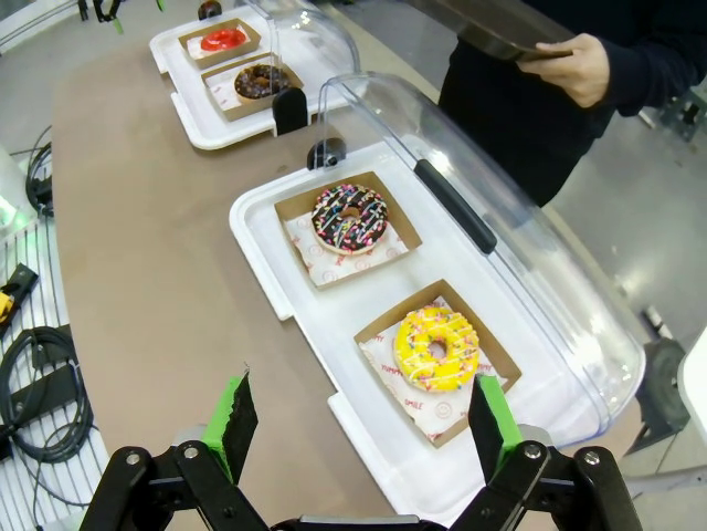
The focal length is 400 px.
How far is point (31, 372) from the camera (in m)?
0.51
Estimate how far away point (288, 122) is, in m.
0.57
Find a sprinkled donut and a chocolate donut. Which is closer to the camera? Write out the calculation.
Sprinkled donut: at (349, 215), depth ~ 47.9 cm
Chocolate donut: at (259, 82), depth ~ 60.6 cm
Compare the depths: 47.9 < 60.6
Closer: sprinkled donut
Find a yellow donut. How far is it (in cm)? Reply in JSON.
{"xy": [431, 325], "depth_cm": 41.8}
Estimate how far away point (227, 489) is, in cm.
7.7
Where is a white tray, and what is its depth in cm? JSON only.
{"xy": [428, 481], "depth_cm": 37.0}
